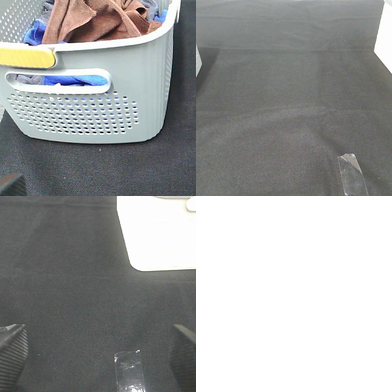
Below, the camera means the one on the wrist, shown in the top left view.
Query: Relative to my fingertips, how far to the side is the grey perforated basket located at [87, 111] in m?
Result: 0.061 left
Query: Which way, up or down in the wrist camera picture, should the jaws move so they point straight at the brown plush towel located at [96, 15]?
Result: up
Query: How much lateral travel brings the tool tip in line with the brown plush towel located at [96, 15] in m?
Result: 0.061 left
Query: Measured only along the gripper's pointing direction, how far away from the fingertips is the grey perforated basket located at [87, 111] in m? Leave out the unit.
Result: 0.243
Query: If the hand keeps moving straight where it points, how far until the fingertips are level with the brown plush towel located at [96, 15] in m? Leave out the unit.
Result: 0.380
